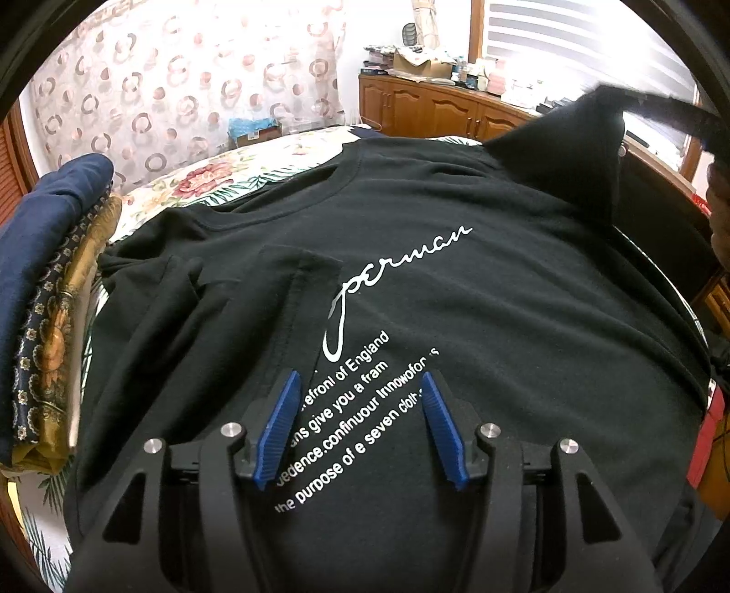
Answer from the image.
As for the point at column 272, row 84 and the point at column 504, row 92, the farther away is the point at column 272, row 84.
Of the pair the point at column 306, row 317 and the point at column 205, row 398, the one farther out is the point at column 306, row 317.
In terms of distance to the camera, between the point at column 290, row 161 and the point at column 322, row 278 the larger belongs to the point at column 290, row 161.
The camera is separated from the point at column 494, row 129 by 1.06 m.
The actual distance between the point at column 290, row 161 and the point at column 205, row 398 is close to 1.06 m.
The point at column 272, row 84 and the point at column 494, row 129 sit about 1.45 m from each other.
